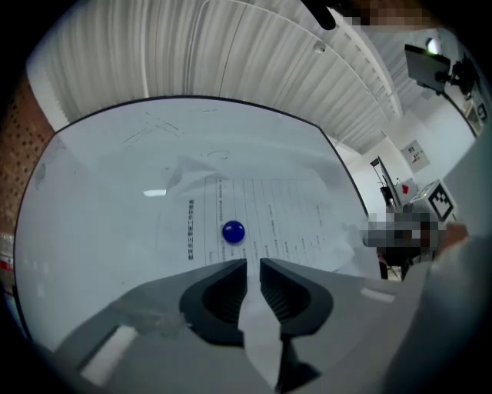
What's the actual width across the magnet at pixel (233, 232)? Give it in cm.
Close to 3.2 cm.
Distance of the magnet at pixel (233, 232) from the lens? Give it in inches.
It's roughly 6.0 in from the lens.
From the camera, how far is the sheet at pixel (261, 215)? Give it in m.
About 0.179 m from the camera.
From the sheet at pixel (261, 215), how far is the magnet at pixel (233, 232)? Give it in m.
roughly 0.053 m
